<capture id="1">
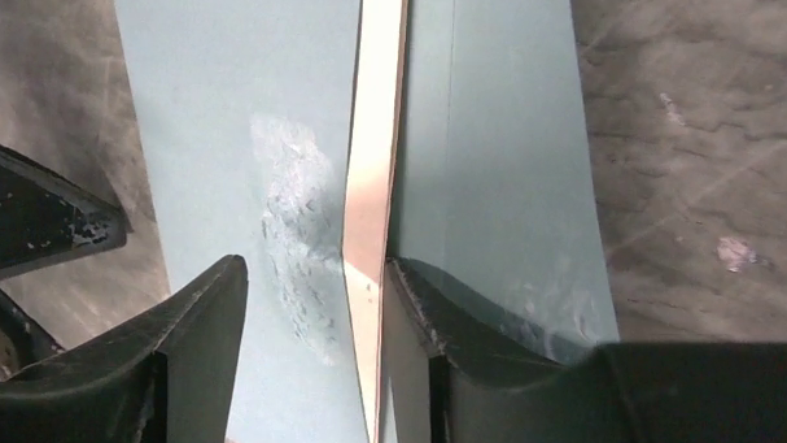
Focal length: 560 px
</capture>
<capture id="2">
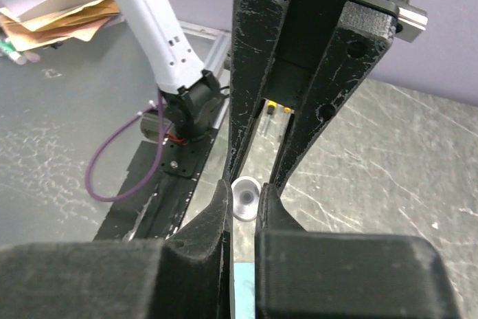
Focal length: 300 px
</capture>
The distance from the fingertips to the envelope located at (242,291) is 10 cm.
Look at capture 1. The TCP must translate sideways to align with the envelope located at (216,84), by 3 cm left.
